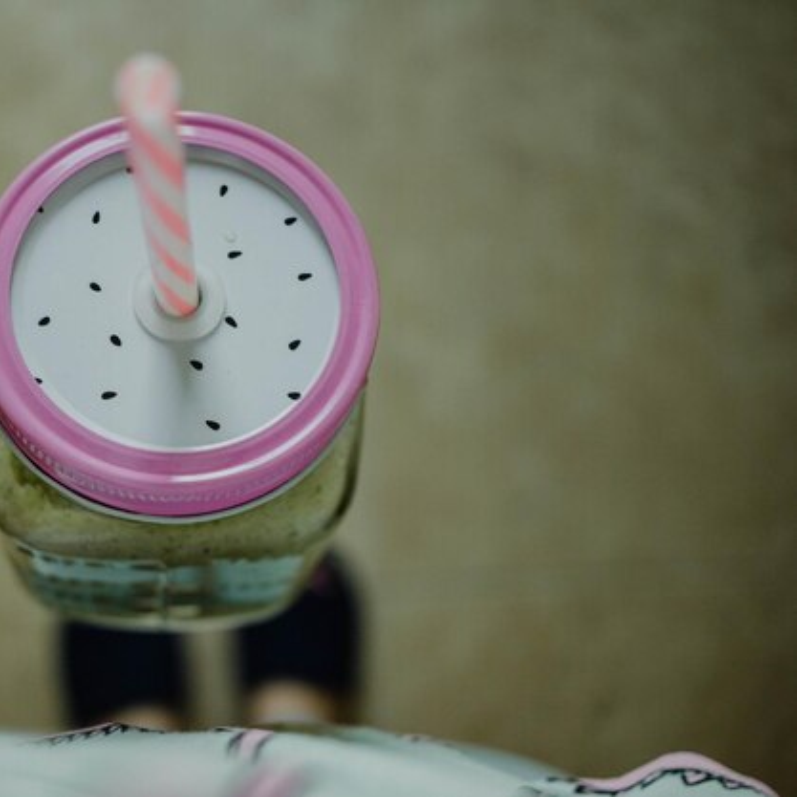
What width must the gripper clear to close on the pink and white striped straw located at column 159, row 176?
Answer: 0.8 centimetres.
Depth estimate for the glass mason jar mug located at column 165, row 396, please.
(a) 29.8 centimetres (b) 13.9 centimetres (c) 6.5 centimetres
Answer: (a)
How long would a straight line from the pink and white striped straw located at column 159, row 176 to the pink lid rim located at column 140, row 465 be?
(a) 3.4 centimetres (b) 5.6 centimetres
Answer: (b)
